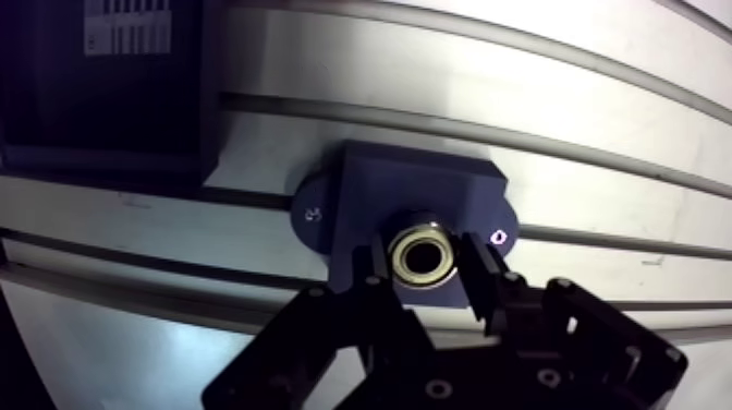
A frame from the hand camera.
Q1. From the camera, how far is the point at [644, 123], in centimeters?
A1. 19.0

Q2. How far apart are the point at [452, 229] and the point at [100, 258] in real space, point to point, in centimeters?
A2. 21.1

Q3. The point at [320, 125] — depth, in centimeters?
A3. 19.5

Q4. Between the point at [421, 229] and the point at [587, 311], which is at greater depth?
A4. point at [421, 229]

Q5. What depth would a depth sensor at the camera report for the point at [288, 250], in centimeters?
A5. 22.5

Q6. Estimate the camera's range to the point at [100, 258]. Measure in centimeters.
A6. 23.1

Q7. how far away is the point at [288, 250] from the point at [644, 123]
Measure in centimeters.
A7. 21.4

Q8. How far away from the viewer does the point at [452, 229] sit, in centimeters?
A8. 18.8

